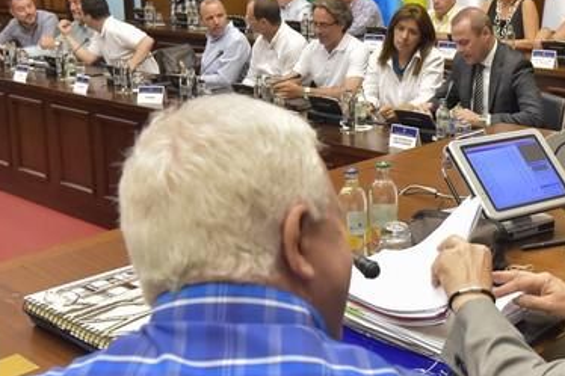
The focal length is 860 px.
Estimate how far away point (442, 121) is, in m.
3.212
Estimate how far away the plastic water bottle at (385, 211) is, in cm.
198.3
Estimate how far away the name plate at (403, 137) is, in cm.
320.9
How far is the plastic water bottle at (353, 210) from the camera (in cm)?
187.5
